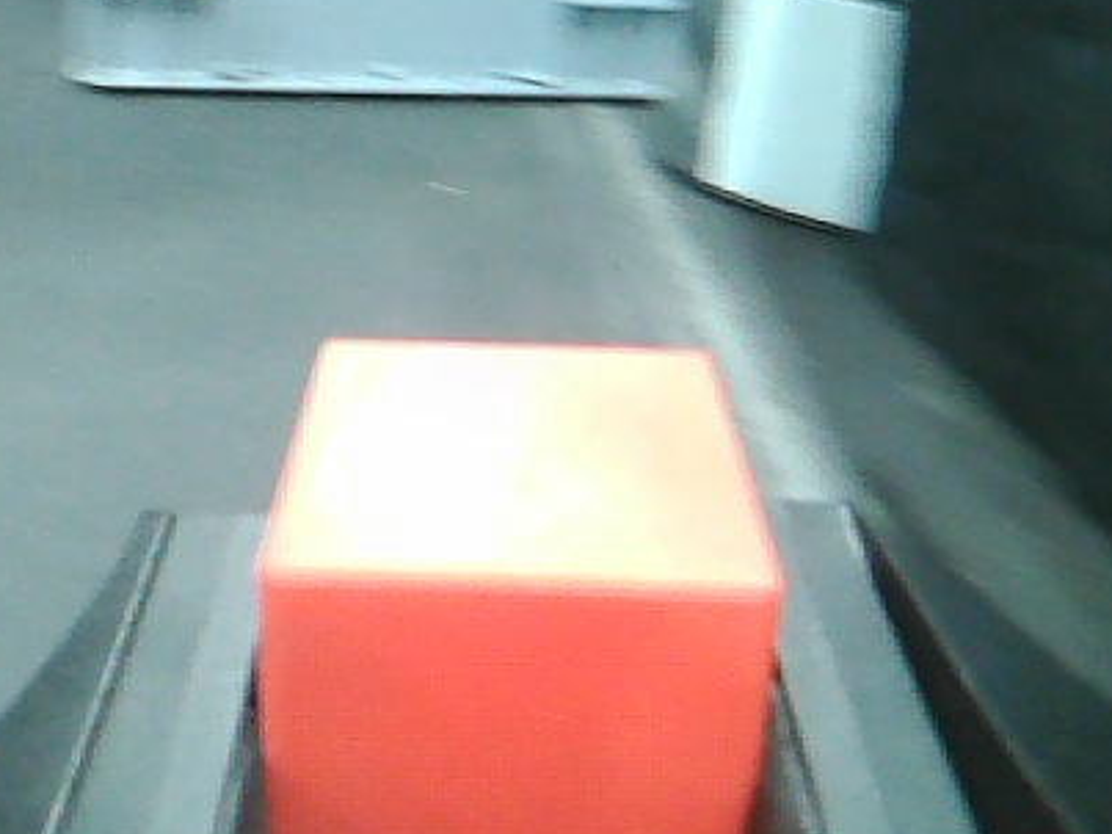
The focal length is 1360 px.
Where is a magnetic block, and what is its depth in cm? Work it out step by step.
Pixel: (525, 586)
Edge pixels: (263, 637), (773, 637)
Size in the image = 773 - 263 = 510 px
True size ≈ 3.2 cm
Distance from the camera = focal length · true size / size in the image = 1360 · 3.2 / 510 = 8.5 cm
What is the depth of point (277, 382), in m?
0.592
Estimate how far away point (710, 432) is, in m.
0.100
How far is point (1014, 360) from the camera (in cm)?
61.6
